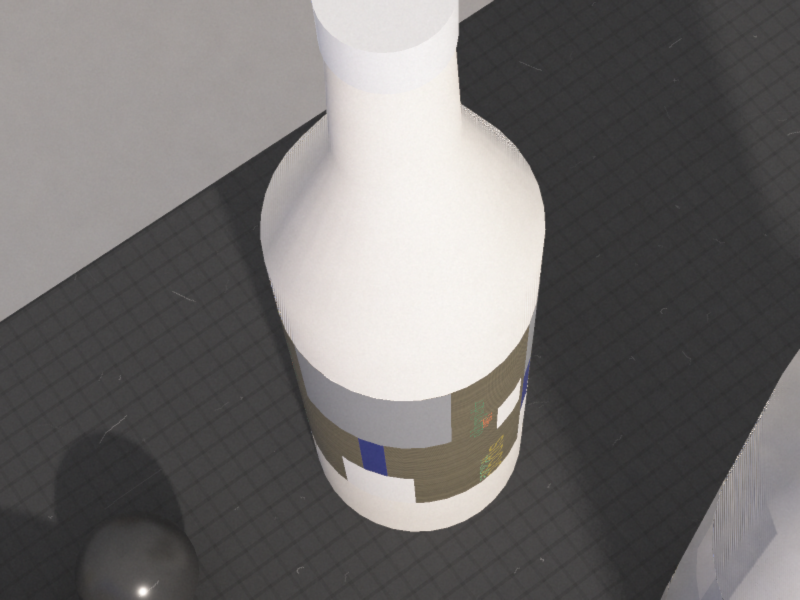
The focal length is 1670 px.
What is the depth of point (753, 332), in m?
0.628
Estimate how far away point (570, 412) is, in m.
0.619
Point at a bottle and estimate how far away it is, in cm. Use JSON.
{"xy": [405, 270], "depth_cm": 41.0}
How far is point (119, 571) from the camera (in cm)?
55.9
